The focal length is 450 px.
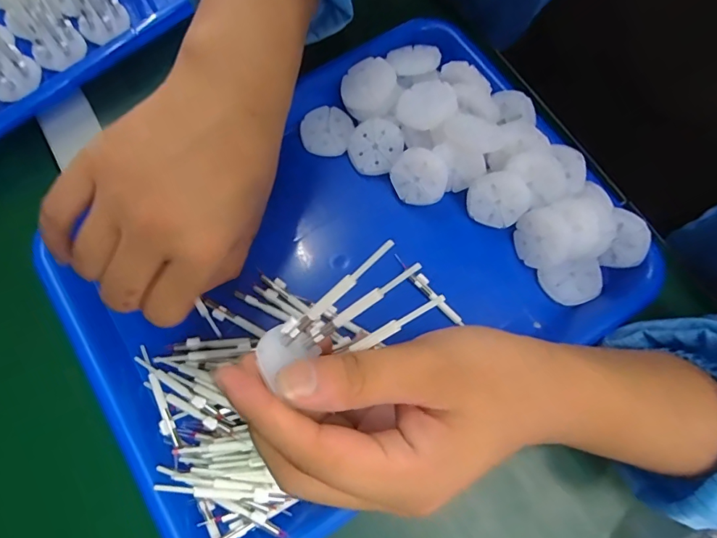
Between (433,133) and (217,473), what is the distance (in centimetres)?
24.3

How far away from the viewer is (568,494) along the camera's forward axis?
11.63 inches

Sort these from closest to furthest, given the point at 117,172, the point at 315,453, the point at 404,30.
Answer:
the point at 315,453 < the point at 117,172 < the point at 404,30

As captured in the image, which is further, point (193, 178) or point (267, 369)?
point (193, 178)

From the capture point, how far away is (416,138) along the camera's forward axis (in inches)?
12.27

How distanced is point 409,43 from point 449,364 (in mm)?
253

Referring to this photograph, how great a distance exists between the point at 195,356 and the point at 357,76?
0.715ft

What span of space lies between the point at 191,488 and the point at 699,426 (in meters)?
0.243

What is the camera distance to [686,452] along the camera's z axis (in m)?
0.215

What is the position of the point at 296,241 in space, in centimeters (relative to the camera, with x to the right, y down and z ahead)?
(-4.3, -1.9, 29.9)

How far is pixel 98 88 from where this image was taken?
334 mm

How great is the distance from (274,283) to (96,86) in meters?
0.220

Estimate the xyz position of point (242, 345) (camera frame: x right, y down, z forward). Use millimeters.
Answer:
(-72, 47, 271)

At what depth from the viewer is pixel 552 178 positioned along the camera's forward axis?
0.293 metres

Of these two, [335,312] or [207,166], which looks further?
[335,312]

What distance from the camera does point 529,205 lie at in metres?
0.298

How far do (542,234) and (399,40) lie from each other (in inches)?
6.81

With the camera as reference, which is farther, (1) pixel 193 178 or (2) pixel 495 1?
(2) pixel 495 1

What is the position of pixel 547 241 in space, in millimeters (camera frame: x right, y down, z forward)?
(115, -17, 289)

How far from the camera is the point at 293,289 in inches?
11.41

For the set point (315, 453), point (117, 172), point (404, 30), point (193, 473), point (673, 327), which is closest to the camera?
point (315, 453)

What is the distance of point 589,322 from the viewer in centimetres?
29.0

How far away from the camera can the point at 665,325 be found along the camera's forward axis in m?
0.262
